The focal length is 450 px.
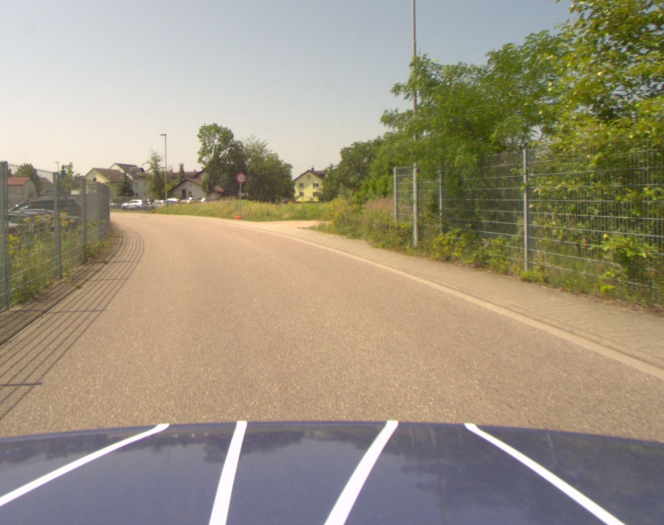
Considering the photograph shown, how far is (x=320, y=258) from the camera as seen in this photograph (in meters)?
11.7

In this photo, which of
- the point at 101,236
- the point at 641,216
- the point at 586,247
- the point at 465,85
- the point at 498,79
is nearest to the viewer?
the point at 641,216

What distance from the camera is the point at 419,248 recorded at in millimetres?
10897

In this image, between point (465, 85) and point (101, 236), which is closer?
point (465, 85)

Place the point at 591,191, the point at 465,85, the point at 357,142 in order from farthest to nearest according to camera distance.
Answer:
the point at 357,142, the point at 465,85, the point at 591,191

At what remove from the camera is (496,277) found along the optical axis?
8.57m

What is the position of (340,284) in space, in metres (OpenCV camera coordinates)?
(0.07, 0.38, 8.39)

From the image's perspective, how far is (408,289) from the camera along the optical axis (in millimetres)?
8107

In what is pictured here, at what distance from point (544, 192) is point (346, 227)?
8.69 m

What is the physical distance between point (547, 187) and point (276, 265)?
5.56 m

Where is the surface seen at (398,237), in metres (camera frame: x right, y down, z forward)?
(1.55, -0.69, 11.88)

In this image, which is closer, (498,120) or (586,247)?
(586,247)

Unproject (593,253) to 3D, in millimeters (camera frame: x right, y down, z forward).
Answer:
(3642, -202, 7391)

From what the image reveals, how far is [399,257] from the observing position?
11424mm

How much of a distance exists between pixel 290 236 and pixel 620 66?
11805 millimetres

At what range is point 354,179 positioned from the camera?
76209 millimetres

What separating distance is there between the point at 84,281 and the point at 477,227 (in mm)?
7955

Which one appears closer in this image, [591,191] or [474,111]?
[591,191]

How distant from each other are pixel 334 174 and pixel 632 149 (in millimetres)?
73815

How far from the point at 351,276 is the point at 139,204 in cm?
4499

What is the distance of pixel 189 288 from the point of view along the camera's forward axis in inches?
311

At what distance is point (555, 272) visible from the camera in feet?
25.4

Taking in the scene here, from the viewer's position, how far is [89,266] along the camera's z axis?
9.97m
